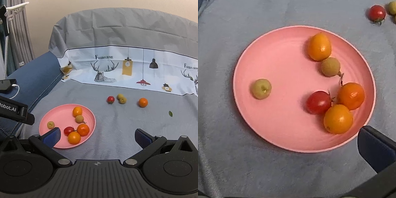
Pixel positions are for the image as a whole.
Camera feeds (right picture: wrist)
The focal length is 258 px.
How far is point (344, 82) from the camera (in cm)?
36.6
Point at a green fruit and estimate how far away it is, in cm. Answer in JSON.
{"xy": [261, 88], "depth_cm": 33.9}
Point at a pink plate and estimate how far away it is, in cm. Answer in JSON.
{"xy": [276, 132], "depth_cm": 32.2}
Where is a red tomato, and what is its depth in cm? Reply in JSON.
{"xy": [318, 102], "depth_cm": 32.5}
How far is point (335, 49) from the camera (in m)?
0.386
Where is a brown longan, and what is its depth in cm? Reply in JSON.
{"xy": [330, 67], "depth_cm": 36.2}
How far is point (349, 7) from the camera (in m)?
0.460
